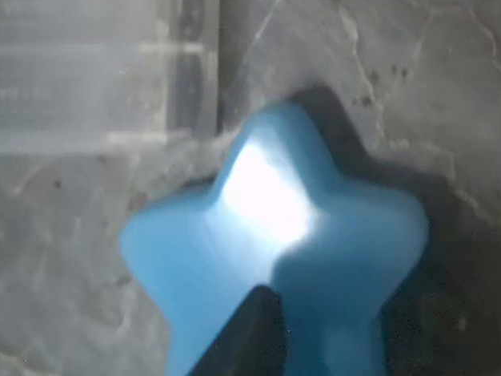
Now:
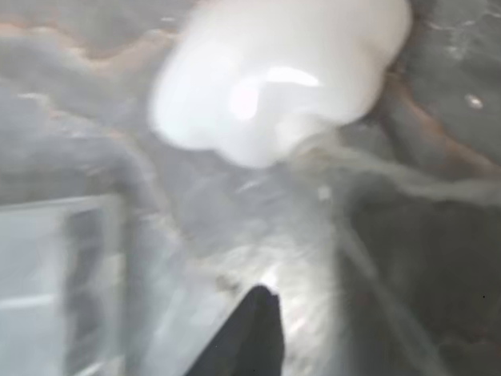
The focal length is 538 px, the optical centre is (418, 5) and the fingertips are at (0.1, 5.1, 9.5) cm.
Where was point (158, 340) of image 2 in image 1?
[256, 42]
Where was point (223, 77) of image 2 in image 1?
out of view
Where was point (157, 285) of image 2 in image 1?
out of view
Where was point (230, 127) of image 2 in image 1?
out of view
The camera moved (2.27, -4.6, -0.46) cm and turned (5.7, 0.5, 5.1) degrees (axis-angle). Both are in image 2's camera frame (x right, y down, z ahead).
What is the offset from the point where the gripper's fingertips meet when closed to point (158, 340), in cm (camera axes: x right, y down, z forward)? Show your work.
In image 1: (256, 42)
Lens distortion: small, but non-square pixels can throw off triangulation
Depth by eye ≈ 11.7 cm
Right of the camera ≈ -5.6 cm
Down from the camera ≈ 6.8 cm
Offset = (right, down, depth) - fingertips = (-5.6, 6.8, 11.7) - (0.1, 5.1, 9.5) = (-5.7, 1.7, 2.2) cm
If I closed now, would that point be between the fingertips? no
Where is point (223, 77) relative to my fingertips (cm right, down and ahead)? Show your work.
In image 1: out of view, so can't triangulate
Depth by eye ≈ 10.3 cm
Right of the camera = (x - centre x) × depth / focal length = (223 - 418) × 10.3 / 538 = -3.7 cm
Down from the camera = (y - centre y) × depth / focal length = (77 - 5) × 10.3 / 538 = 1.4 cm
Offset = (right, down, depth) - fingertips = (-3.7, 1.4, 10.3) - (0.1, 5.1, 9.5) = (-3.8, -3.7, 0.8) cm
If I closed now, would that point be between the fingertips? no
